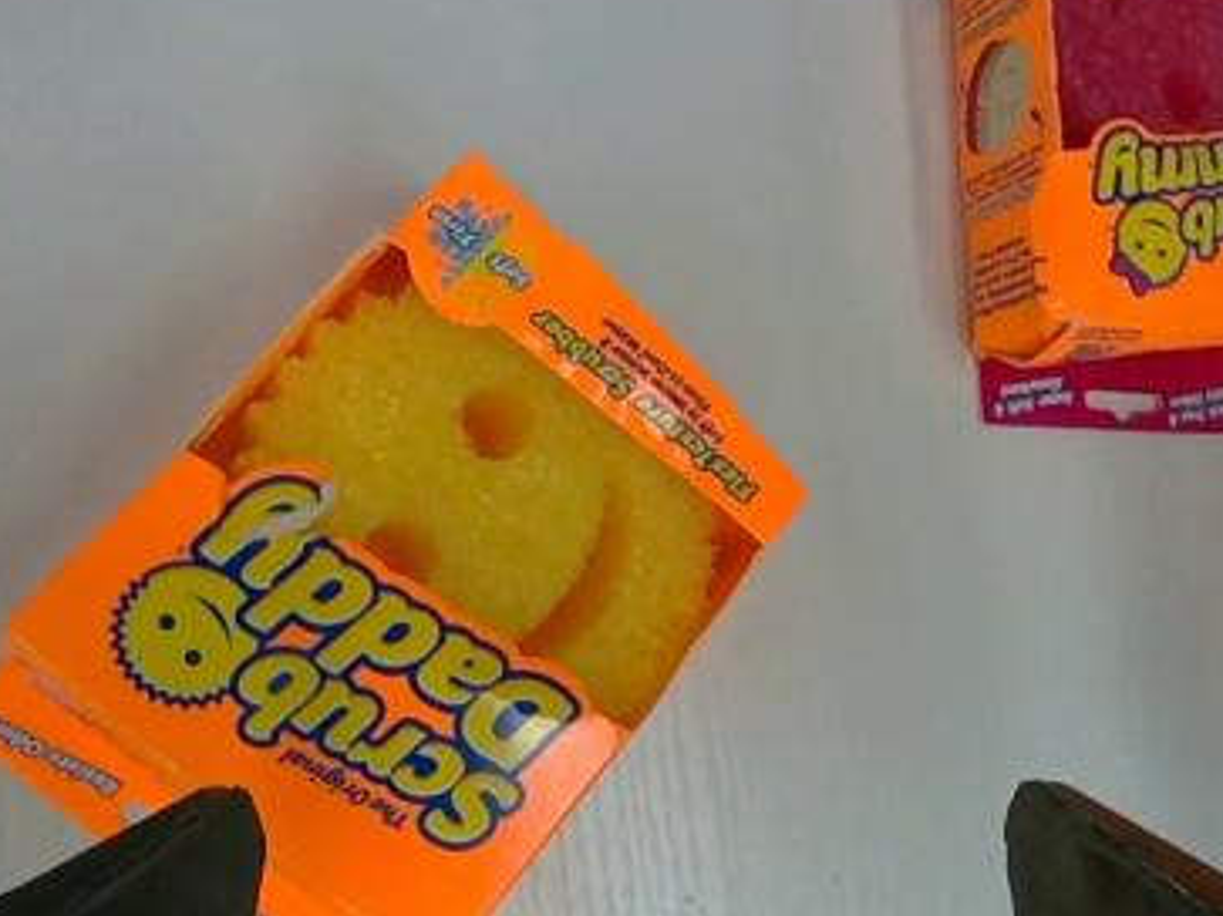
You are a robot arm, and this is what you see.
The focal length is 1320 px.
Can you estimate how long the yellow sponge at x=486, y=479 is in centimetres? Reply in plain English.
=> Approximately 9.6 cm.
For a two-finger grasp, how wide is the yellow sponge at x=486, y=479 in centimetres? Reply in plain English.
=> Around 5.1 cm, I'd say.
In this picture, how far from the camera is the smiley-faced orange pack at x=436, y=557 in centimetres? Reply in plain English.
=> 26.1 cm.
What's the distance between the smiley-faced orange pack at x=436, y=557 and the yellow sponge at x=486, y=479 in centimetres? Reply in plain English.
=> Just about 1.9 cm.
What depth would a depth sensor at the camera report for the yellow sponge at x=486, y=479 in centimetres? Reply in plain English.
=> Maybe 26.6 cm.
